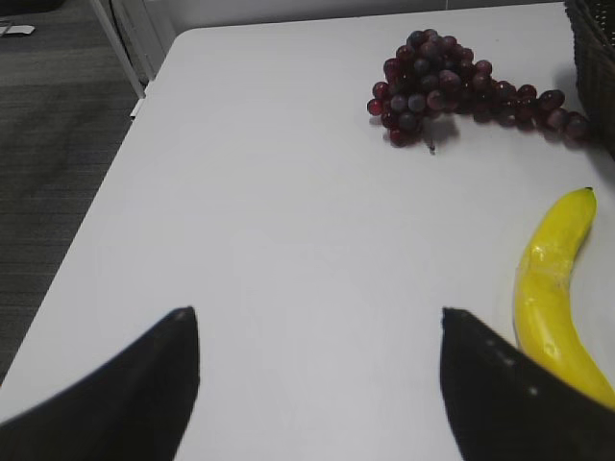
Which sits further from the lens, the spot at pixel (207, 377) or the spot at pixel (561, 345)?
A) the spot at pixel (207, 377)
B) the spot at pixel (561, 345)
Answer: A
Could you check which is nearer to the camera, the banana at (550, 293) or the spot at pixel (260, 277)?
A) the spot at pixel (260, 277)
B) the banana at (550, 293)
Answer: B
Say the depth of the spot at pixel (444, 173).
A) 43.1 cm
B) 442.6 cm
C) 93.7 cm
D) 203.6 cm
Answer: A
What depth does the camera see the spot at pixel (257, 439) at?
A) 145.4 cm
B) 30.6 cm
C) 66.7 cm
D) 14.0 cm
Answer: B
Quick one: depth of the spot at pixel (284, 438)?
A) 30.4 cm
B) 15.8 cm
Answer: A
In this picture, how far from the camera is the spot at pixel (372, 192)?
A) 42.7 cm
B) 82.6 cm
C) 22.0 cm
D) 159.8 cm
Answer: A
